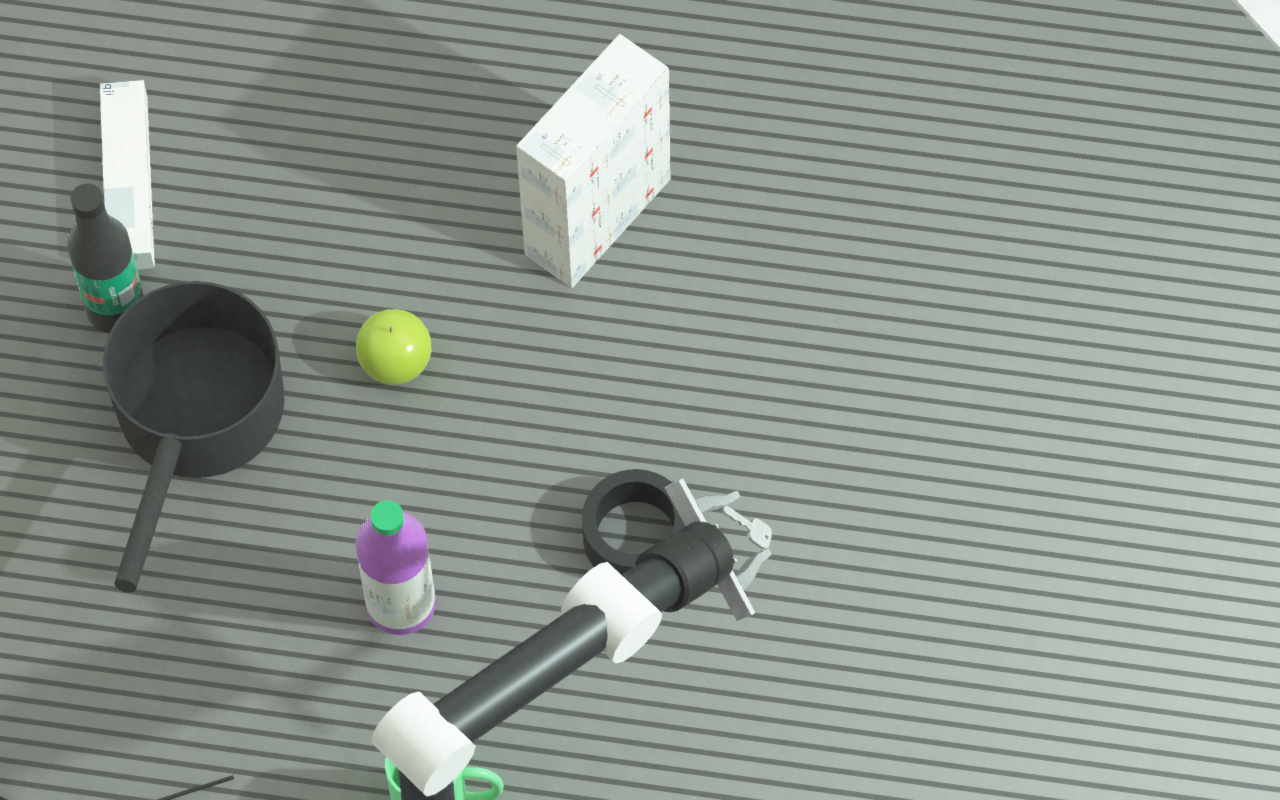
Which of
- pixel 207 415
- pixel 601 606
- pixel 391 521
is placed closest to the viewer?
pixel 601 606

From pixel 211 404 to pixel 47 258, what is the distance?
237mm

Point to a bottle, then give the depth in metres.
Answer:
[101,259], 4.349 metres

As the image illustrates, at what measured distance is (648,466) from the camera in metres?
4.413

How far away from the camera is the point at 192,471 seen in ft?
14.433

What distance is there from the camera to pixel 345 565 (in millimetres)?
4372

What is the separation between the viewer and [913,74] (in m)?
4.595

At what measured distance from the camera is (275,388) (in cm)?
436.8

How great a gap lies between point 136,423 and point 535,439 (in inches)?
15.42

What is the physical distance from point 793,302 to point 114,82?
2.405 feet

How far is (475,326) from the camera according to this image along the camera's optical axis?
448.0 centimetres

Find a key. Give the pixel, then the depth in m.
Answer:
(754, 527), 4.041 m

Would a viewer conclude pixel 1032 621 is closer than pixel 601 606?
No

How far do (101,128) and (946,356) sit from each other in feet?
2.879

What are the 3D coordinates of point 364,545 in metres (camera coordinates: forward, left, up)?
(4.204, 0.256, -0.135)

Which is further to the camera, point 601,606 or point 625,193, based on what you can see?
point 625,193

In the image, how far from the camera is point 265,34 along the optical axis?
4.625 meters

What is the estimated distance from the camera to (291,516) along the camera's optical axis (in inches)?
173.03

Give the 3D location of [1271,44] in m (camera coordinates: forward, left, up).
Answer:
(4.605, -0.643, 0.362)
